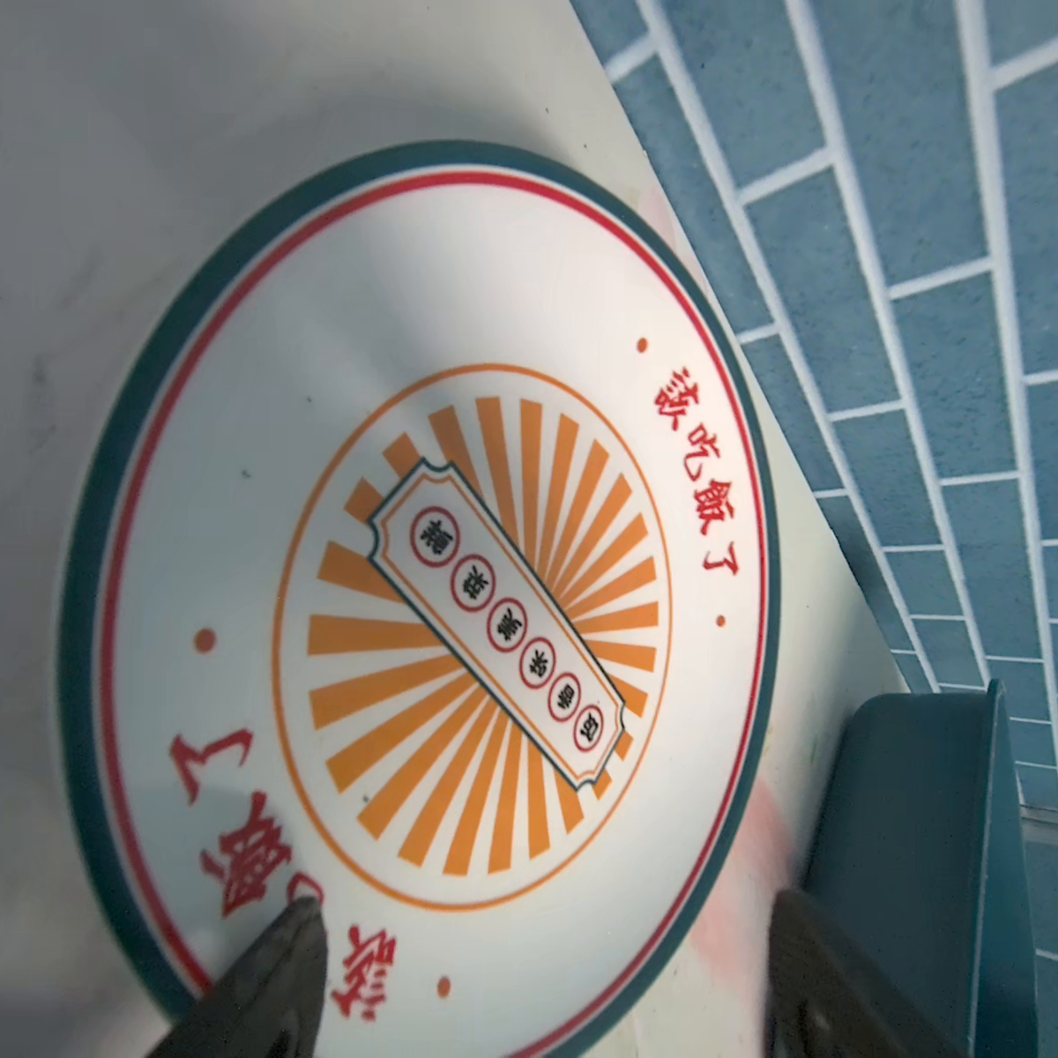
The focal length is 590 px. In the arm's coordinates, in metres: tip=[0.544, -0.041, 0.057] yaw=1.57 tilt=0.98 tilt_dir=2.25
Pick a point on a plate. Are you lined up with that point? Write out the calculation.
Plate: pixel (418, 633)
Where the gripper would land, going straight down: (402, 867)
Offset right in the picture ≈ 0.002 m
Offset up in the picture ≈ 0.042 m
Picture right, in the arm's axes = (cos(yaw), sin(yaw)) = (cos(1.57), sin(1.57)) = (0.001, 1.000)
Picture up, in the arm's axes = (-sin(yaw), cos(yaw)) = (-1.000, 0.001)
Move = offset right × picture right + offset up × picture up = 0.002 × (0.001, 1.000) + 0.042 × (-1.000, 0.001) = (-0.042, 0.002) m
Goal = tip + move = (0.544, -0.041) + (-0.042, 0.002) = (0.502, -0.039) m
Length of the move = √((-0.042)² + 0.002²) = 0.042 m
Lined up (within 0.02 m)? 0.042 ≥ 0.02, so no
